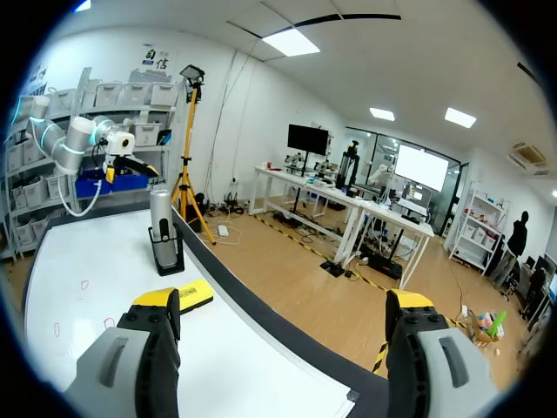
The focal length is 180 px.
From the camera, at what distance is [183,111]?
1.859 m

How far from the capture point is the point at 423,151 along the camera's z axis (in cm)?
147.2

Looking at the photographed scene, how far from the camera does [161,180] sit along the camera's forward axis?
178.1 cm

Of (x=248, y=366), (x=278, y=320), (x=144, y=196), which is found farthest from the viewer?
(x=144, y=196)

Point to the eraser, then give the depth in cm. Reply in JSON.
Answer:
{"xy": [193, 294], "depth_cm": 30.4}

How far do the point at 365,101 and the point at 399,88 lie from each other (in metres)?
1.255

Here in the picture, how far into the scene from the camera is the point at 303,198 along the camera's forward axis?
173.90 inches

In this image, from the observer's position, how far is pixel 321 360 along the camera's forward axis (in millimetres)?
243

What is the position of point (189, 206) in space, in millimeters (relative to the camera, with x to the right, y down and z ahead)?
(-1157, -78, 2060)

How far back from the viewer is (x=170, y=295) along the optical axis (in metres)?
0.077

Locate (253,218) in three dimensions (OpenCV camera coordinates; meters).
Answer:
(-0.438, 0.075, 2.725)

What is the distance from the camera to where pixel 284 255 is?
6.392 feet

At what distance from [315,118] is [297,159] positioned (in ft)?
5.804

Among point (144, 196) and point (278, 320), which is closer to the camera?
point (278, 320)

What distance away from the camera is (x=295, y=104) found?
3.389 meters

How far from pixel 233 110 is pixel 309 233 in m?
2.221

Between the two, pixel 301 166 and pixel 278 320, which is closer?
pixel 278 320

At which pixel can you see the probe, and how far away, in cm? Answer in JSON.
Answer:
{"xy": [161, 214], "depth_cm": 32.9}

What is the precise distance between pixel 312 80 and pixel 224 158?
2.370 meters
